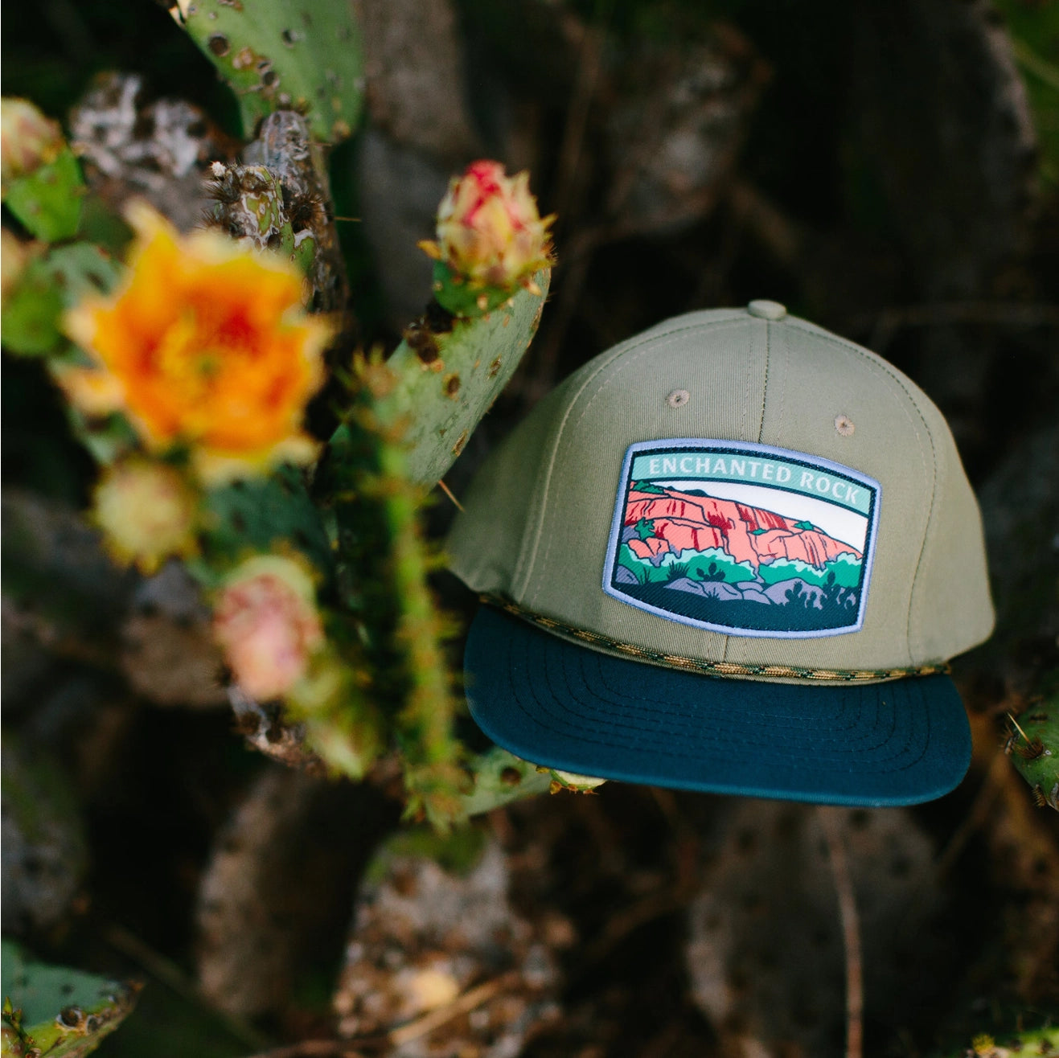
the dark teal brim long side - 20 centimetres
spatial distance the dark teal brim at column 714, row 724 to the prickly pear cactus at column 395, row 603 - 15 centimetres
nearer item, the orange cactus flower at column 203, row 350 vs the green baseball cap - the orange cactus flower
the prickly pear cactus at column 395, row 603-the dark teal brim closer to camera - the prickly pear cactus
